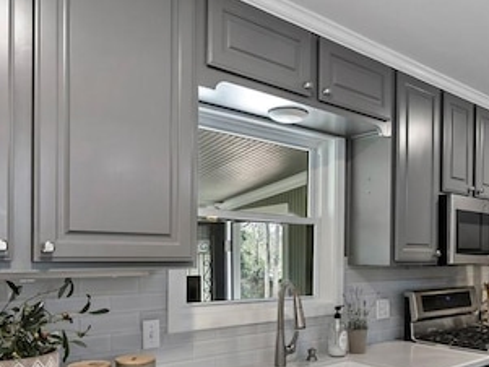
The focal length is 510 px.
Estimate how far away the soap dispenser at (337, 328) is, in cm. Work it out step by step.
Opposite edges: (337, 305), (337, 357)
Real span ≈ 26.1 cm
Apparent span = 357 - 305 = 52 px
Depth = focal length · real span / apparent span = 510 · 26.1 / 52 = 256.0 cm
